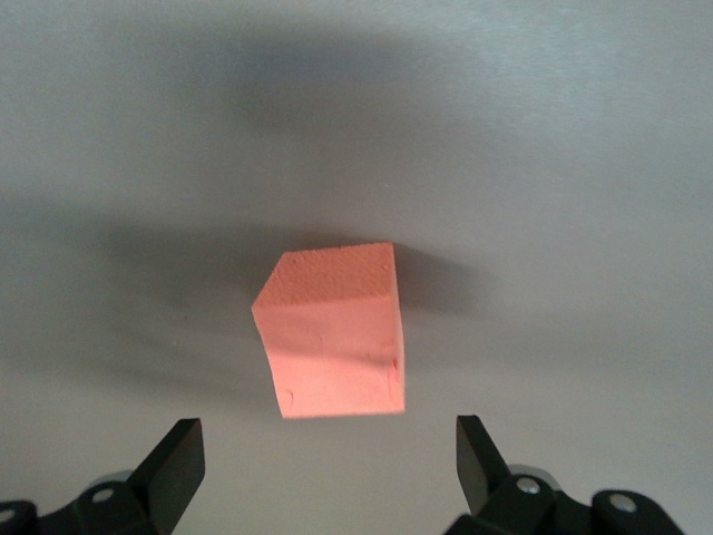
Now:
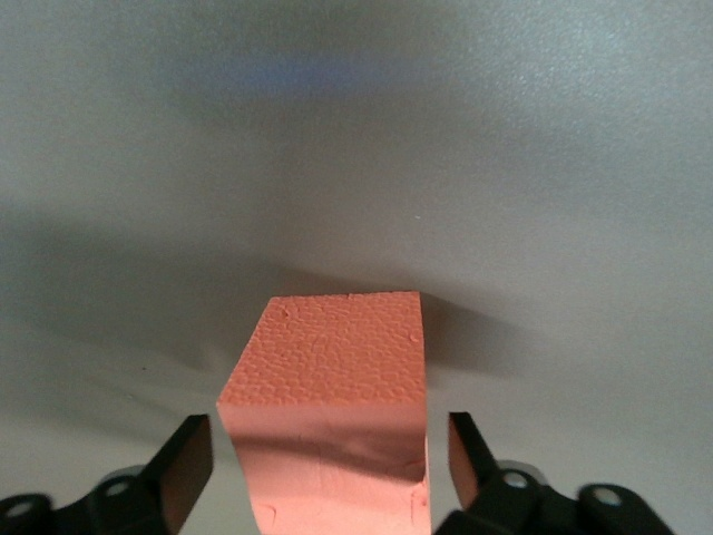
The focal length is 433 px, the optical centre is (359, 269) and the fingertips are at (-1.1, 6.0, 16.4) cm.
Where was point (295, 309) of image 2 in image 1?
[302, 257]
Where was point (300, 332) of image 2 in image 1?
[306, 269]
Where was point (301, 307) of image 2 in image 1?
[306, 256]
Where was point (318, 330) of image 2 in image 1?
[318, 267]
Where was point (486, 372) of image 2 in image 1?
[458, 313]
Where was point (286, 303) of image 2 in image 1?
[295, 255]
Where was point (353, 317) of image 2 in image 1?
[344, 259]
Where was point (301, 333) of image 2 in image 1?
[306, 270]
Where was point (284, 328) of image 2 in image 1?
[294, 268]
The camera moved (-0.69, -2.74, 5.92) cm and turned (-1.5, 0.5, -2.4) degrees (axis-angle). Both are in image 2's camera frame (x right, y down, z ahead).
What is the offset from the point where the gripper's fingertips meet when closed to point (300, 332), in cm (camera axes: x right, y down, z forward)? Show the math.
Match in image 1: (306, 269)
Lens distortion: small
Without the rotation = (306, 269) rotated by (1.5, -0.5, 2.4) degrees = (302, 255)
Shift in y = 255 − 332 = -77 px
Pixels from centre = 255 − 269 = -14 px
Depth = (focal length × move down − pixels from centre × move ahead) ÷ shift = (433 × (-2.74) − (-14) × 5.92) ÷ (-77) = (-1186.42 − (-82.88)) ÷ (-77) = -1103.54 ÷ (-77) = 14.3 cm
Right of the camera = (x − centre x) × depth ÷ focal length = (300 − 359) × 14.3 ÷ 433 = -1.9 cm
Down from the camera = (y − centre y) × depth ÷ focal length = (332 − 269) × 14.3 ÷ 433 = 2.1 cm
Offset = (right, down, depth) − fingertips = (-1.9, 2.1, 14.3) − (-1.1, 6.0, 16.4) = (-0.8, -3.9, -2.1) cm
Is that point where the fingertips would close? no
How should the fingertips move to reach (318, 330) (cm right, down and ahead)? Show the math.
Match in image 1: (318, 267)
Lens distortion: small
Without the rotation = (318, 267) rotated by (1.5, -0.5, 2.4) degrees = (315, 254)
Shift in y = 254 − 330 = -76 px
Pixels from centre = 254 − 269 = -15 px
Depth = (focal length × move down − pixels from centre × move ahead) ÷ shift = (433 × (-2.74) − (-15) × 5.92) ÷ (-76) = (-1186.42 − (-88.8)) ÷ (-76) = -1097.62 ÷ (-76) = 14.4 cm
Right of the camera = (x − centre x) × depth ÷ focal length = (318 − 359) × 14.4 ÷ 433 = -1.4 cm
Down from the camera = (y − centre y) × depth ÷ focal length = (330 − 269) × 14.4 ÷ 433 = 2.0 cm
Offset = (right, down, depth) − fingertips = (-1.4, 2.0, 14.4) − (-1.1, 6.0, 16.4) = (-0.3, -4.0, -2.0) cm
Is that point where the fingertips would close? no
